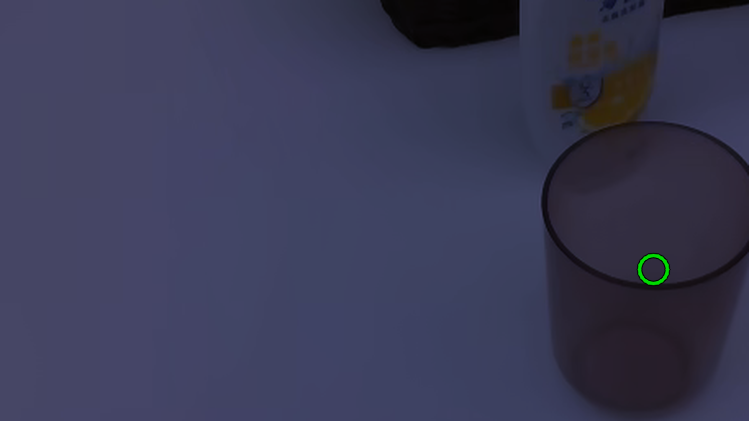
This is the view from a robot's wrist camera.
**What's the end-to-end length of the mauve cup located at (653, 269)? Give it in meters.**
0.109

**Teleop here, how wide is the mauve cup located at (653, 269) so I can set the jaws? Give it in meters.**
0.065

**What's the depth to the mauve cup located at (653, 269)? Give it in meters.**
0.368

